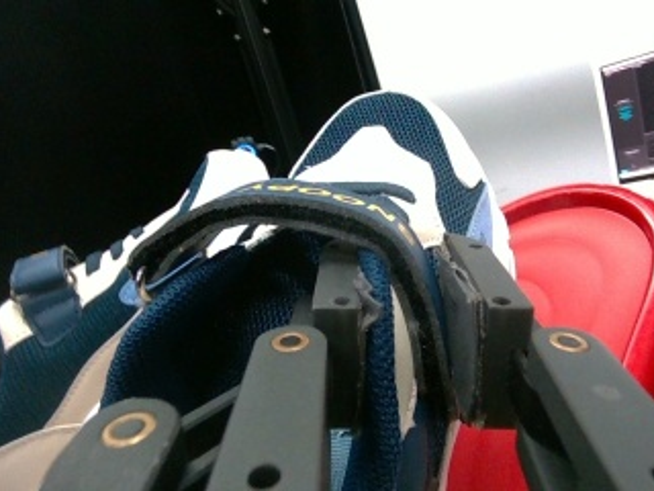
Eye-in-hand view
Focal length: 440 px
Estimate the real-world distance between the spot at 172,170 and the spot at 129,158.
roughly 0.4 feet
Estimate the real-world distance between the spot at 109,211 and the spot at 223,117.
roughly 1.5 feet
Estimate the real-world distance between the spot at 389,56 and the spot at 62,195.
roughly 3.7 feet
does the spot at 109,211 sit further than 2.5 feet away from the lens
yes
Work out how far the spot at 129,158 is from the camera's viewpoint.
roughly 3.9 feet
Is the spot at 389,56 out past 3 feet from the camera?
yes
Find the depth of the spot at 62,195.
roughly 3.5 feet
Which is more close to camera, the spot at 172,170 or the spot at 309,78?
the spot at 172,170
